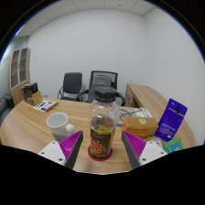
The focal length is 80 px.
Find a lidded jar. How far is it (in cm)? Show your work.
Position in the image: (102, 125)
Endpoints: (90, 121), (117, 121)
Size in pixels = 117 − 90 = 27 px
True size ≈ 5.3 cm
Depth = focal length × true size ÷ size in pixels = 80 × 5.3 ÷ 27 = 15.7 cm
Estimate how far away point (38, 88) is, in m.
0.465
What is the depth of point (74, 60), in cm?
143.6
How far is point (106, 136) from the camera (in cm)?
16.3
